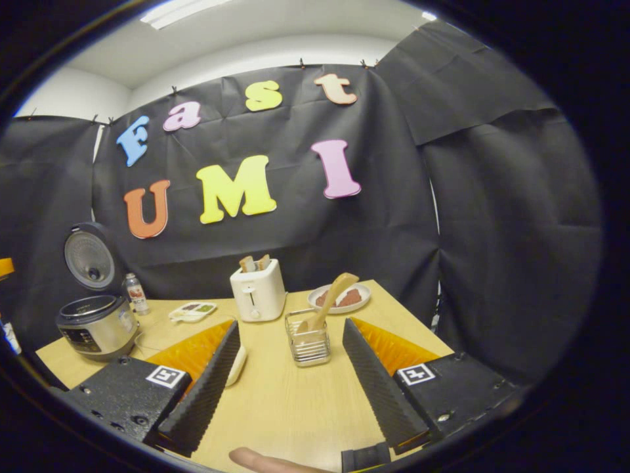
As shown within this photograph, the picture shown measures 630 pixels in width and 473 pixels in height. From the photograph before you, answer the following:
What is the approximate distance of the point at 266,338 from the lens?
1.525ft

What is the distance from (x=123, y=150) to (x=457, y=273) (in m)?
1.94

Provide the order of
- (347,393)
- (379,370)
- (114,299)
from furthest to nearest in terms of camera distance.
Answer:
(114,299)
(347,393)
(379,370)

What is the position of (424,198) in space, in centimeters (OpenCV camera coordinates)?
(52.5, -20.1, 89.0)

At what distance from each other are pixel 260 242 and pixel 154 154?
81.7 centimetres

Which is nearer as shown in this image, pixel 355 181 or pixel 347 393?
pixel 347 393

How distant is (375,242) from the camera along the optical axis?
2.975 feet

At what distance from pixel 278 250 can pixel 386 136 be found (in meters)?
0.81

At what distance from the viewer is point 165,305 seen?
72.4cm

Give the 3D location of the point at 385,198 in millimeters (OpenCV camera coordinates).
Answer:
(320, -194, 899)

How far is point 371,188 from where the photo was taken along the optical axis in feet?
2.94

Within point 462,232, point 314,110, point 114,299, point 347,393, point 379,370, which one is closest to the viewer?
point 379,370

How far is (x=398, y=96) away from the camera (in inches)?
32.84

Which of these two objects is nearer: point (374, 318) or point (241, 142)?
point (374, 318)

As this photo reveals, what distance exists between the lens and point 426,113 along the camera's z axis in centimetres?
72.3

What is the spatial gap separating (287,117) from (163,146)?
2.235 feet

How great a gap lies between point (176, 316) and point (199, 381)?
0.71 meters

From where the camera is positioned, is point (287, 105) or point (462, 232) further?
point (287, 105)

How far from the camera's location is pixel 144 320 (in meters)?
0.55

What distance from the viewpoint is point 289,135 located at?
2.913 ft

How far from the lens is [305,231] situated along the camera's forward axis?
88.3cm

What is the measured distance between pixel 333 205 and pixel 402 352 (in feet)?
2.68

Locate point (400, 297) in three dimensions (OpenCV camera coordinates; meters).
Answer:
(0.427, 0.329, 0.935)
